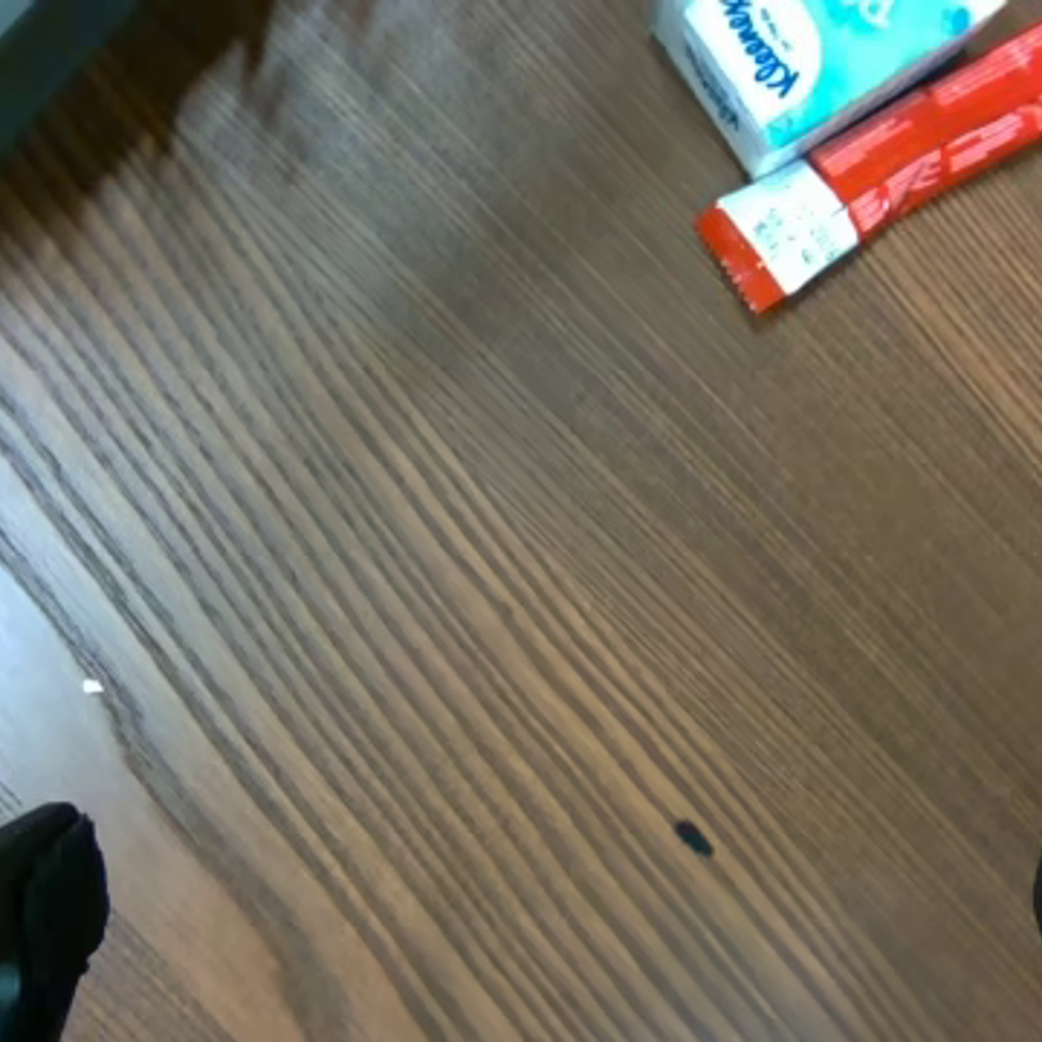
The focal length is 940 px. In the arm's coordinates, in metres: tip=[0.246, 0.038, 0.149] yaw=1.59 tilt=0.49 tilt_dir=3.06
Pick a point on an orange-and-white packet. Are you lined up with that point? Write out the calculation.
Orange-and-white packet: pixel (791, 221)
Going straight down, the gripper lands at: (535, 664)
Error right in the picture ≈ 0.067 m
Error up in the picture ≈ 0.120 m
Picture right, in the arm's axes = (cos(yaw), sin(yaw)) = (cos(1.59), sin(1.59)) = (-0.019, 1.000)
Picture up, in the arm's axes = (-sin(yaw), cos(yaw)) = (-1.000, -0.019)
Move = error right × picture right + error up × picture up = 0.067 × (-0.019, 1.000) + 0.120 × (-1.000, -0.019) = (-0.121, 0.065) m
Goal = tip + move = (0.246, 0.038) + (-0.121, 0.065) = (0.125, 0.103) m
Distance to move = √((-0.121)² + 0.065²) = 0.137 m
Lined up (within 0.02 m)? 0.137 ≥ 0.02, so no
